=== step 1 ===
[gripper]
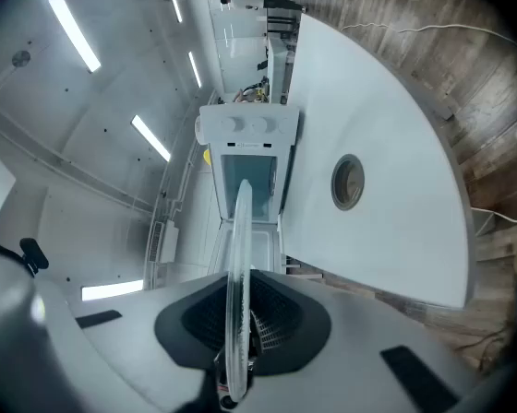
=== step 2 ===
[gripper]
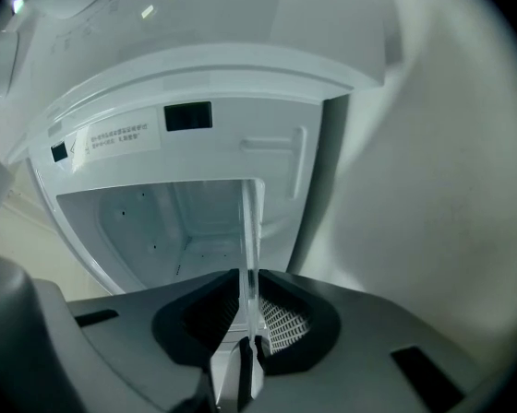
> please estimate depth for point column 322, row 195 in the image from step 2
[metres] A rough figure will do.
0.1 metres
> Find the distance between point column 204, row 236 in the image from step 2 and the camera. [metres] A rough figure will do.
0.4 metres
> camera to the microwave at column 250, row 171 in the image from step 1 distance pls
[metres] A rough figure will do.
0.7 metres
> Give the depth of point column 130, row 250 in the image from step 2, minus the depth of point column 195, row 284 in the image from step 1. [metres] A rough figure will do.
0.1 metres
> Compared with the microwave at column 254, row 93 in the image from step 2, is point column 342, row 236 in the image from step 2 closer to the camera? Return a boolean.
false
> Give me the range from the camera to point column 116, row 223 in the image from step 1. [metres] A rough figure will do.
2.0 metres
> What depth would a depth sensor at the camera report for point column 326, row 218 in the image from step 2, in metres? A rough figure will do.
0.1 metres
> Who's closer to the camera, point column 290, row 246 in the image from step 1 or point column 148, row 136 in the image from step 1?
point column 290, row 246 in the image from step 1
